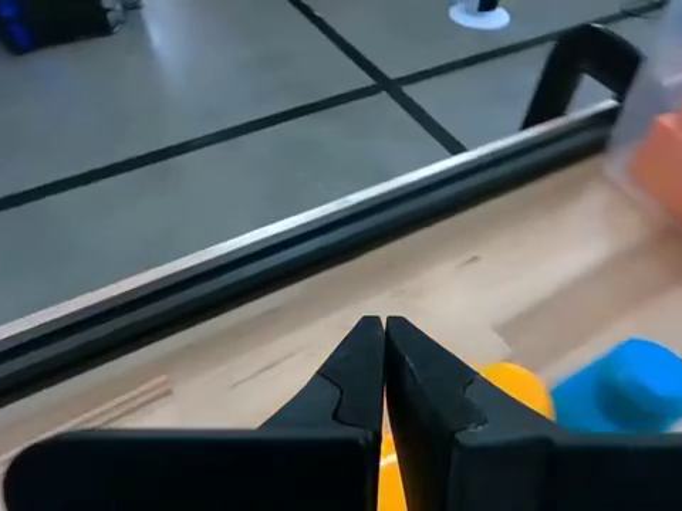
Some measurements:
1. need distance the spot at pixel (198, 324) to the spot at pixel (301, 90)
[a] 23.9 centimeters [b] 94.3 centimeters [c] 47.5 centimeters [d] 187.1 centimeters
[d] 187.1 centimeters
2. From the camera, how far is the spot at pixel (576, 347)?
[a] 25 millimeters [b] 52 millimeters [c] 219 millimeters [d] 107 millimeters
[c] 219 millimeters
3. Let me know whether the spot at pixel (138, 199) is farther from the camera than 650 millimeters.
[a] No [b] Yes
[b] Yes
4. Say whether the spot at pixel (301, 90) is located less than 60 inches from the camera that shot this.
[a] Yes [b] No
[b] No
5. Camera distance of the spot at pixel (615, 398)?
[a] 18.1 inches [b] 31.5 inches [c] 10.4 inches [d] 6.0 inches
[d] 6.0 inches
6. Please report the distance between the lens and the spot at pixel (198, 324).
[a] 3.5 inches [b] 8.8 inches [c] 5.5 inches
[b] 8.8 inches
